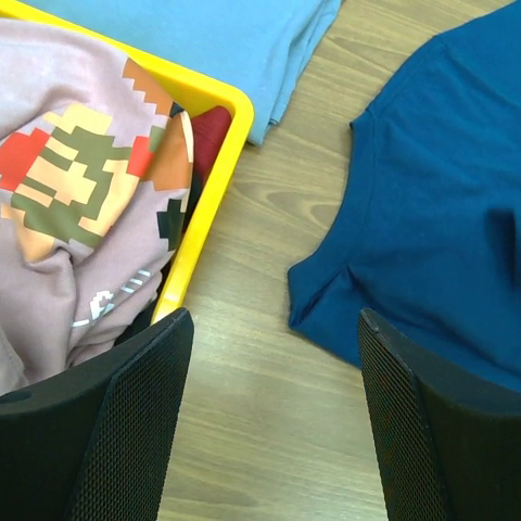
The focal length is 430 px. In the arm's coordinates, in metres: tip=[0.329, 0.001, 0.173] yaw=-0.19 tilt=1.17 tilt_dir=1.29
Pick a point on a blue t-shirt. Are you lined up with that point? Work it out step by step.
Blue t-shirt: pixel (481, 230)
Where the gripper would land if lowered vertically: (231, 355)
Gap right in the picture ≈ 0.205 m
Gap up in the picture ≈ 0.106 m
Picture right, in the arm's axes = (cos(yaw), sin(yaw)) = (cos(-0.19), sin(-0.19)) = (0.982, -0.189)
Picture up, in the arm's axes = (-sin(yaw), cos(yaw)) = (0.189, 0.982)
Move = gap right × picture right + gap up × picture up = 0.205 × (0.982, -0.189) + 0.106 × (0.189, 0.982) = (0.221, 0.065) m
Target = tip + move = (0.329, 0.001) + (0.221, 0.065) = (0.550, 0.066) m
Length of the move = √(0.221² + 0.065²) = 0.230 m
Lined up (within 0.02 m)? 0.230 ≥ 0.02, so no
